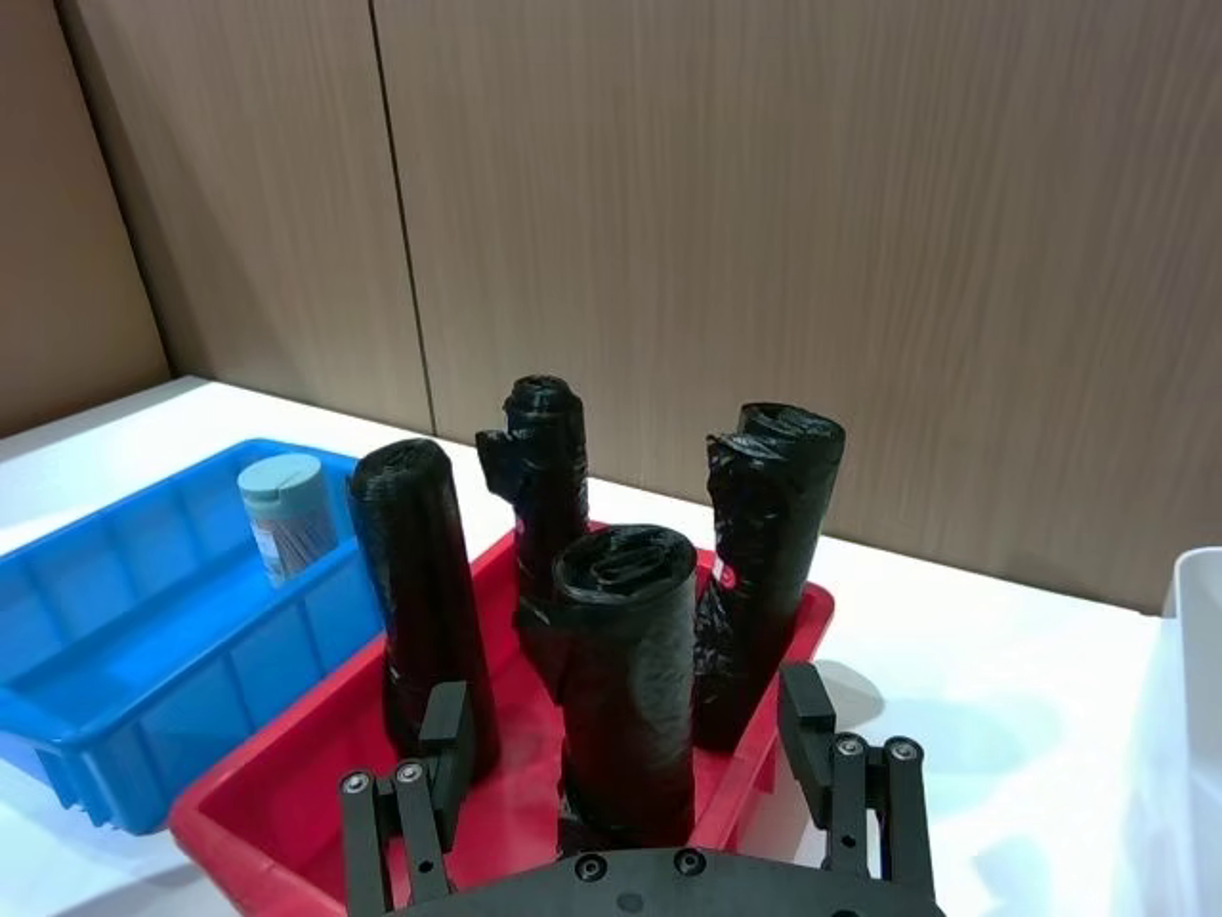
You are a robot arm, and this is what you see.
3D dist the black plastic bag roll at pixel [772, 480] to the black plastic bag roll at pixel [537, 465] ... 0.115 m
